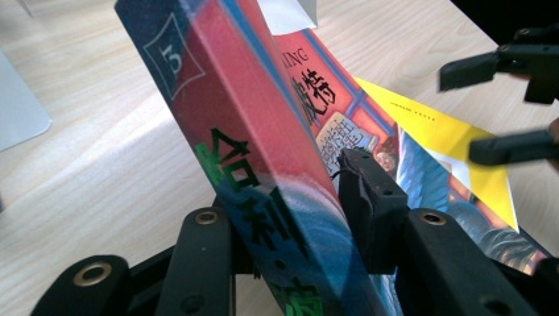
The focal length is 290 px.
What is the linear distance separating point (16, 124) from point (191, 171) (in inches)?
4.50

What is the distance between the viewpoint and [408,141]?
0.185m

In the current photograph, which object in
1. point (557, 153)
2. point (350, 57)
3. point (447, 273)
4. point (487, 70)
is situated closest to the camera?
point (447, 273)

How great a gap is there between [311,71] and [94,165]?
15.5 cm

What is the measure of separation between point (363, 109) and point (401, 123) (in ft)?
0.175

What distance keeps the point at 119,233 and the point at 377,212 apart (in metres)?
0.165

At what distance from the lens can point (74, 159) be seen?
18.7cm

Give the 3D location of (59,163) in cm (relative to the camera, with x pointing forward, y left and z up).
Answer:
(18.3, 14.1, -0.4)

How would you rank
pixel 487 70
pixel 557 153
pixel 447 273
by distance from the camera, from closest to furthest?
1. pixel 447 273
2. pixel 557 153
3. pixel 487 70

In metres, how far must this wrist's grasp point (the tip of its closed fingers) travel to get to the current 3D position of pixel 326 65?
0.100

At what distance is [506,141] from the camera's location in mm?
171

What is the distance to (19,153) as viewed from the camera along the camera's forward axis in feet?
0.586

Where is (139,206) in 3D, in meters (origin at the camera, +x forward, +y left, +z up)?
(0.187, 0.092, -0.032)

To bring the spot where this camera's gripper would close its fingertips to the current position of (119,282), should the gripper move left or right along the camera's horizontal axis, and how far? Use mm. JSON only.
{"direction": "left", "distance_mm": 41}

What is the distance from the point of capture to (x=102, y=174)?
18.8 cm

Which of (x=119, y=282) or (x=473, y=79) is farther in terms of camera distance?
(x=473, y=79)

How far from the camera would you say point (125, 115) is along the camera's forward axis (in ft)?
0.686

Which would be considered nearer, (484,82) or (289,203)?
(289,203)

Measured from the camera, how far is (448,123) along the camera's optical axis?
23.3 centimetres

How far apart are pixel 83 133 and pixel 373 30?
32.1 centimetres

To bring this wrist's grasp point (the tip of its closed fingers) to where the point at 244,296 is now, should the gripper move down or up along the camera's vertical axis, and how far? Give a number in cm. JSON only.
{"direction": "down", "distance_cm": 8.2}

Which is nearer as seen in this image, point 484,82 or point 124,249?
point 124,249

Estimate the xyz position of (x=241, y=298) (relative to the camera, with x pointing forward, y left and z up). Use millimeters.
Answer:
(183, 24, -90)

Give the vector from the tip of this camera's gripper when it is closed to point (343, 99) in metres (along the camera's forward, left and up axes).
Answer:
(0.067, -0.031, 0.044)

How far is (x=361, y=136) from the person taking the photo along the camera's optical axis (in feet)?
0.573

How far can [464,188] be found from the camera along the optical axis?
18.3cm

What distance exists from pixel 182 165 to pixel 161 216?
3.9 centimetres
